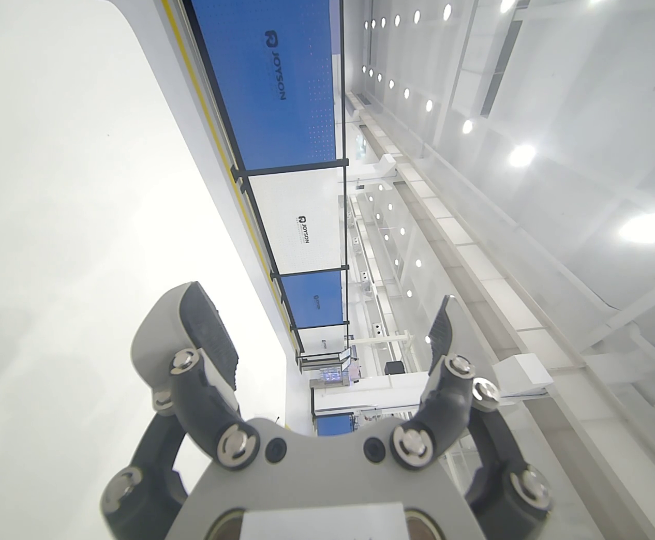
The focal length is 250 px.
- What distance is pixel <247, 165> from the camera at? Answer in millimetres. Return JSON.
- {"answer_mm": 2351}
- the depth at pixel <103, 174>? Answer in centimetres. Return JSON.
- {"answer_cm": 23.3}
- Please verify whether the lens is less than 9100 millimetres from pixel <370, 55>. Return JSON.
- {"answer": true}
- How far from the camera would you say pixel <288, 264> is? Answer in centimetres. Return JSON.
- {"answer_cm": 287.3}
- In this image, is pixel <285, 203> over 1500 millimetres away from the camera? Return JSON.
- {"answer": true}
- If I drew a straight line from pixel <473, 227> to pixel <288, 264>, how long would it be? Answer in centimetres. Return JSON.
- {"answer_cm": 339.3}
